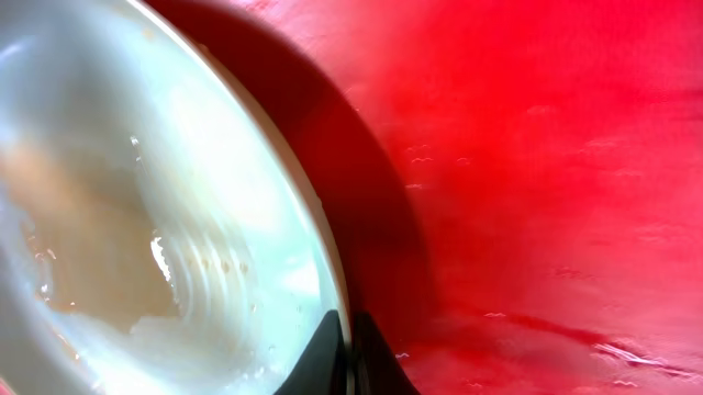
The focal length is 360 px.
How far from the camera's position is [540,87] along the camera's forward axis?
2.79 inches

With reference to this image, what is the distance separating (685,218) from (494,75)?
0.046 metres

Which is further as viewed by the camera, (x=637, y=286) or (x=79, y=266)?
(x=79, y=266)

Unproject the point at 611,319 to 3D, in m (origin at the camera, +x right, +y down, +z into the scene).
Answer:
(0.060, 0.028, 0.080)

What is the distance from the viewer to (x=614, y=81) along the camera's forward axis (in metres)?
0.066

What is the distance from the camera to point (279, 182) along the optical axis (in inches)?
3.61

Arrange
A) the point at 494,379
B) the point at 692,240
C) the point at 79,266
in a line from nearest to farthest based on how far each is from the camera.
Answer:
the point at 692,240, the point at 494,379, the point at 79,266

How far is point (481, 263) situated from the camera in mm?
87

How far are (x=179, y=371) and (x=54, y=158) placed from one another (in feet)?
0.281

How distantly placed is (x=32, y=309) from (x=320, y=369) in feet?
0.465

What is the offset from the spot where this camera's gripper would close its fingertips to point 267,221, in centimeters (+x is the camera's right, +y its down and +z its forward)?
(-2.2, -2.8, 0.2)

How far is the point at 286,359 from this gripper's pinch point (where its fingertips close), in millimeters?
30

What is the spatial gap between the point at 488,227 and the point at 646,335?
41mm

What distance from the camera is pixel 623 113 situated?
0.067 meters

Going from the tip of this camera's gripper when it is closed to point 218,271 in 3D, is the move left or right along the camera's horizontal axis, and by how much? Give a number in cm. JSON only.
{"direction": "left", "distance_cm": 4.0}

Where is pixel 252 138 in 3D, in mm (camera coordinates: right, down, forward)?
(-24, -15, 90)

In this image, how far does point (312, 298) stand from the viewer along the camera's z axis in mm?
99

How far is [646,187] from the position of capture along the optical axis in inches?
2.74

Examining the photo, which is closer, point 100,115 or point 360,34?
point 360,34

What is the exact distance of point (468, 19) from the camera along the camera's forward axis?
72mm

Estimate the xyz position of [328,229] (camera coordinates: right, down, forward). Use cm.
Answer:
(-0.5, 0.9, 9.5)

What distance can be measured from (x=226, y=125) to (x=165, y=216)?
0.136 ft

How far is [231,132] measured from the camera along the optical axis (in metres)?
0.092

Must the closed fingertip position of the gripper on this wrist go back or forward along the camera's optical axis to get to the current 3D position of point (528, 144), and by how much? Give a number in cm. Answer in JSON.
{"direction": "back", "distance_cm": 2.0}

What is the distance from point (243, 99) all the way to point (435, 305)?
7.3cm

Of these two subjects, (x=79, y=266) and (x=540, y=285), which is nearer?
(x=540, y=285)

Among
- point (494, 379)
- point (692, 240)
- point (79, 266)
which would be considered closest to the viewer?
point (692, 240)
